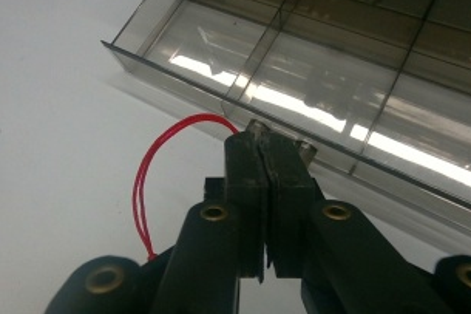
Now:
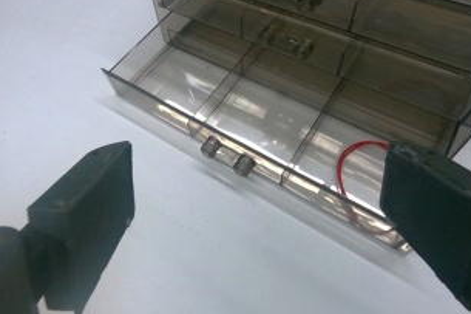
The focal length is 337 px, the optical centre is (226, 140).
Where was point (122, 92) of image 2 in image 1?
[132, 68]
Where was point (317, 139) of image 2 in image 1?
[392, 108]
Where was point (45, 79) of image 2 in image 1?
[38, 59]
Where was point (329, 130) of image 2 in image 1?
[406, 94]
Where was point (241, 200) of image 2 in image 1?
hidden
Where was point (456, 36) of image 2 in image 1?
out of view
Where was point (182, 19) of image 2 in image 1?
out of view
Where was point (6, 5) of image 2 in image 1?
out of view
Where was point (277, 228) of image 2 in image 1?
hidden
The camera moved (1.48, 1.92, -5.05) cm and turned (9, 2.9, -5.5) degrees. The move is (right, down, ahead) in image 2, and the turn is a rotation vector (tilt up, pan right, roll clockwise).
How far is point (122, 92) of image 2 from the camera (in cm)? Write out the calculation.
In image 1: (132, 68)
Lens distortion: small
Without the rotation = (132, 68) rotated by (-9, -2.9, 5.5) degrees = (121, 112)
Parallax in y = 112 - 92 = 20 px
Pixels from centre = 112 - 140 = -28 px
Depth = (focal length * move down - pixels from centre * move ahead) / parallax = (337 * 1.92 - (-28) * (-5.05)) / 20 = (647.04 - 141.4) / 20 = 505.64 / 20 = 25.3 cm
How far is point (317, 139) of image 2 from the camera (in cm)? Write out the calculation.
In image 1: (392, 108)
Lens distortion: small
Without the rotation = (392, 108) rotated by (-9, -2.9, 5.5) degrees = (371, 176)
Parallax in x = 371 - 317 = 54 px
Pixels from centre = 371 - 226 = 145 px
Depth = (focal length * move right - pixels from centre * move ahead) / parallax = (337 * 1.48 - 145 * (-5.05)) / 54 = (498.76 - (-732.25)) / 54 = 1231.01 / 54 = 22.8 cm
